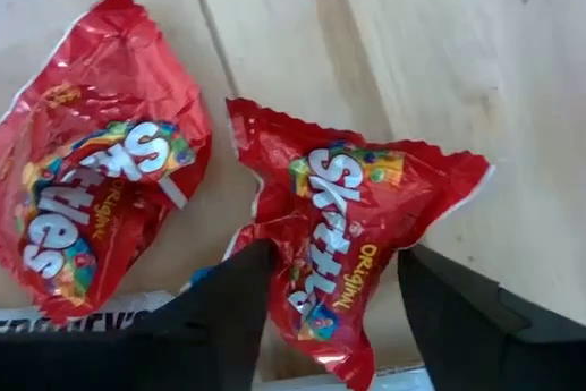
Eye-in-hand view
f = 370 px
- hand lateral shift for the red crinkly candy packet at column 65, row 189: left: 7 cm
